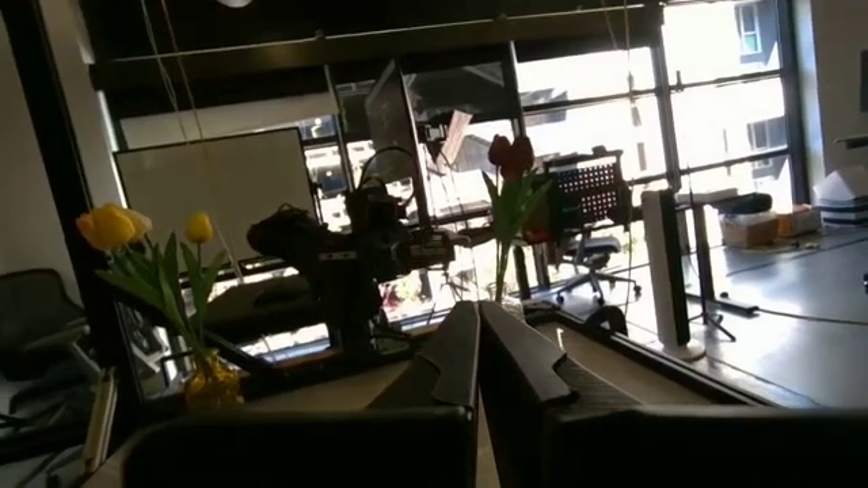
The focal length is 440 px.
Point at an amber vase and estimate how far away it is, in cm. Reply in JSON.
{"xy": [212, 385], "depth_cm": 54.4}
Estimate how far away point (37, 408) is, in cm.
218.1
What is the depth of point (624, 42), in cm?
420.3
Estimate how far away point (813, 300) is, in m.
2.803
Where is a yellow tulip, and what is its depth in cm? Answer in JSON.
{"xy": [113, 224], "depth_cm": 47.9}
